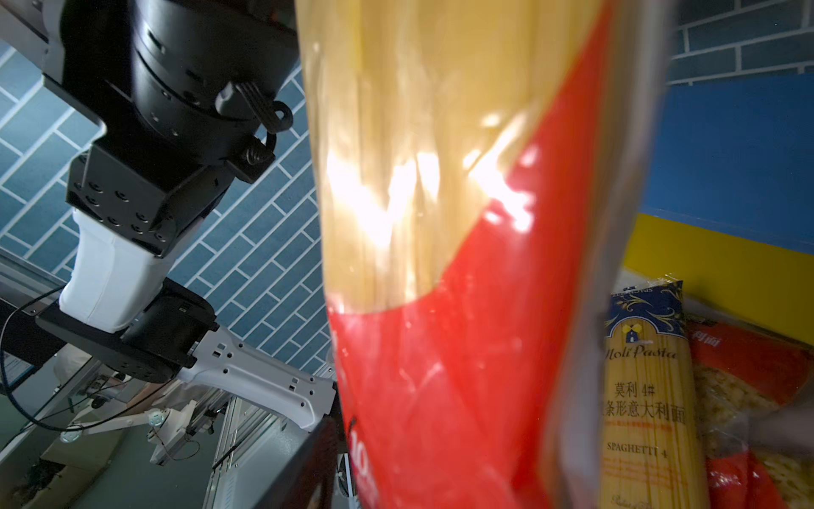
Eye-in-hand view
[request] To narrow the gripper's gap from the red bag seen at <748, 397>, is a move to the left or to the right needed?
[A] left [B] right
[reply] [B]
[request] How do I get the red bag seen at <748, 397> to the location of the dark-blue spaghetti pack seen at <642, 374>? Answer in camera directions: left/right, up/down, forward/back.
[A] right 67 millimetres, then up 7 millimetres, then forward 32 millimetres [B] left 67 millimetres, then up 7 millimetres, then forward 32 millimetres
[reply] [B]
